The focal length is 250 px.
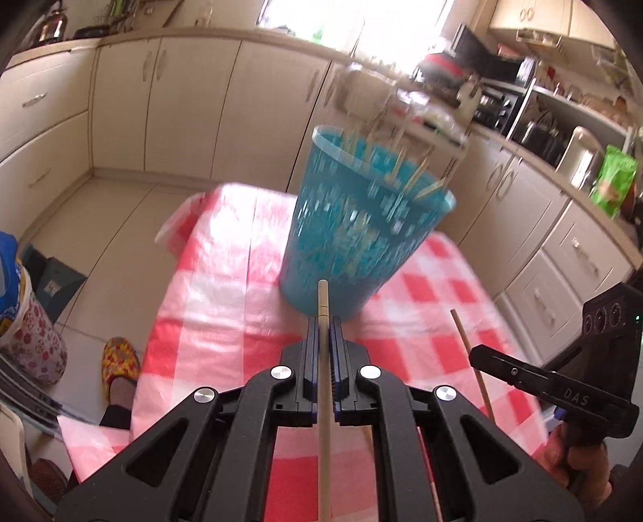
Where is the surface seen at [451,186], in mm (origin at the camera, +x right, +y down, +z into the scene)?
(654, -373, 1070)

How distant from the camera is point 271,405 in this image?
62 millimetres

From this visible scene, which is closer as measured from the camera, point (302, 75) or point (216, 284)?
point (216, 284)

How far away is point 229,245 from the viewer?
0.278m

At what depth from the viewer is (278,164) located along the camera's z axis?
1043mm

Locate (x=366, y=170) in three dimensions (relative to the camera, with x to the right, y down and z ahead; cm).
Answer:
(2.8, -5.6, 14.2)

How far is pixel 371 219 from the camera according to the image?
0.160 meters

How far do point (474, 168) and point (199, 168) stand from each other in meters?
1.276

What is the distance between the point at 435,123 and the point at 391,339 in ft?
2.655

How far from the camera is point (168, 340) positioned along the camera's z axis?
0.169 m

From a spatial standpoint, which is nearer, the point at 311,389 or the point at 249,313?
the point at 311,389

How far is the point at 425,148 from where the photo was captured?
793 millimetres

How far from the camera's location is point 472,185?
3.069 ft

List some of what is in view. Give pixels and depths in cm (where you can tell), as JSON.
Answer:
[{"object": "blue perforated basket", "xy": [361, 224], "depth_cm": 16.5}, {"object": "patterned slipper", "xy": [119, 366], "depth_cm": 37.0}, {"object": "red-and-white checked tablecloth", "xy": [217, 313], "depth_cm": 20.8}, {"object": "bag", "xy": [24, 321]}, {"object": "wooden chopstick", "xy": [323, 385]}]

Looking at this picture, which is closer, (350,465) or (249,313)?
(350,465)

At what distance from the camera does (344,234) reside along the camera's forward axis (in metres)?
0.175

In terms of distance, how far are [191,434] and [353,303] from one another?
19.4 cm

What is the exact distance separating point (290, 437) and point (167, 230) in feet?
1.269
